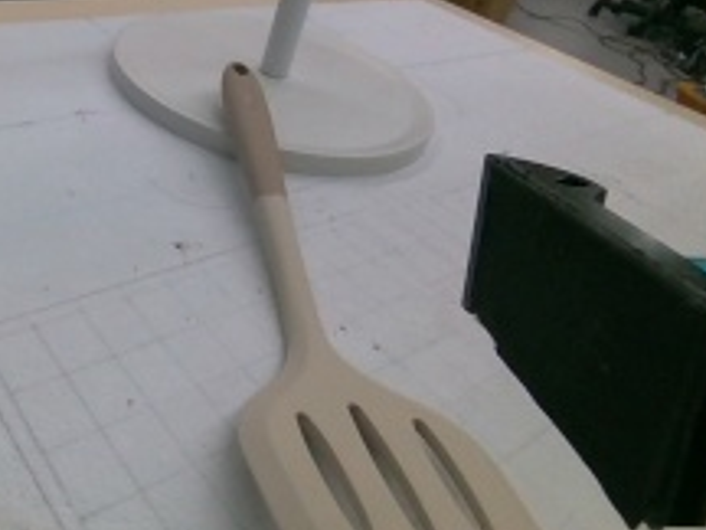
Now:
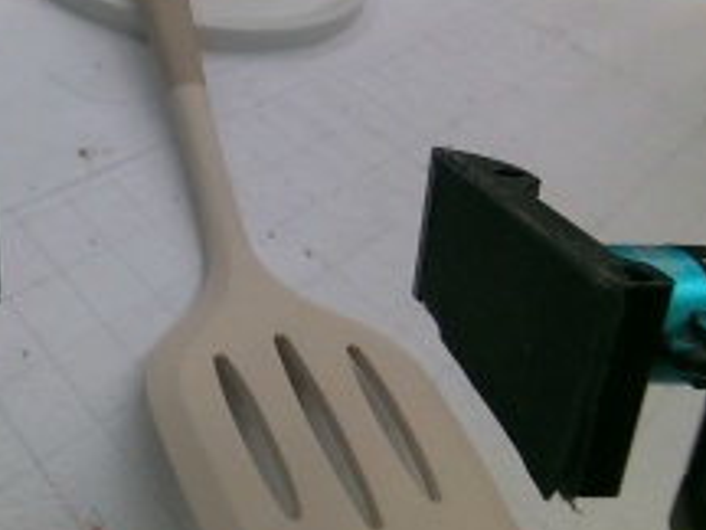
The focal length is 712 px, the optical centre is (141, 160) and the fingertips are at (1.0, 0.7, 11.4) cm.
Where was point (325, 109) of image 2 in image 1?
[391, 229]
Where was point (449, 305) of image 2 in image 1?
[507, 319]
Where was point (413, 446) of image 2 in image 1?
[473, 504]
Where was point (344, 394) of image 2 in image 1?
[411, 456]
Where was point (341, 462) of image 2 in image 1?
[410, 510]
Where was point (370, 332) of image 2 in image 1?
[433, 412]
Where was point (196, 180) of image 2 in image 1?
[278, 276]
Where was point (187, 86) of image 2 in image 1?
[271, 197]
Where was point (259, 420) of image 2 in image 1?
[336, 468]
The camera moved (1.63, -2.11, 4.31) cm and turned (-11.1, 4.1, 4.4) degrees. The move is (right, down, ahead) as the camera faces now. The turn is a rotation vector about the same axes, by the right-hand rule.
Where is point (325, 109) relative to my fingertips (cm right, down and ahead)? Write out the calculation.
Match in image 1: (391, 229)
Lens distortion: small
Without the rotation = (391, 229) rotated by (11.1, -4.1, -4.4) degrees = (335, 74)
Parallax in y = 74 - 109 = -35 px
Pixels from centre = 74 - 160 = -86 px
Depth = (focal length * move down - pixels from centre * move ahead) / parallax = (712 * (-2.11) - (-86) * 4.31) / (-35) = (-1502.32 - (-370.66)) / (-35) = -1131.66 / (-35) = 32.3 cm
Right of the camera = (x - centre x) * depth / focal length = (325 - 141) * 32.3 / 712 = 8.3 cm
Down from the camera = (y - centre y) * depth / focal length = (109 - 160) * 32.3 / 712 = -2.3 cm
From the fingertips = (right, down, depth) - fingertips = (8.3, -2.3, 32.3) - (1.0, 0.7, 11.4) = (7.3, -3.0, 20.9) cm
If I closed now, would that point be between the fingertips? no
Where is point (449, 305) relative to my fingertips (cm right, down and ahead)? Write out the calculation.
Match in image 1: (507, 319)
Lens distortion: small
Without the rotation = (507, 319) rotated by (11.1, -4.1, -4.4) degrees = (444, 151)
Parallax in y = 151 - 305 = -154 px
Pixels from centre = 151 - 160 = -9 px
Depth = (focal length * move down - pixels from centre * move ahead) / parallax = (712 * (-2.11) - (-9) * 4.31) / (-154) = (-1502.32 - (-38.79)) / (-154) = -1463.53 / (-154) = 9.5 cm
Right of the camera = (x - centre x) * depth / focal length = (449 - 141) * 9.5 / 712 = 4.1 cm
Down from the camera = (y - centre y) * depth / focal length = (305 - 160) * 9.5 / 712 = 1.9 cm
From the fingertips = (right, down, depth) - fingertips = (4.1, 1.9, 9.5) - (1.0, 0.7, 11.4) = (3.1, 1.2, -1.9) cm
If I closed now, would that point be between the fingertips? maybe
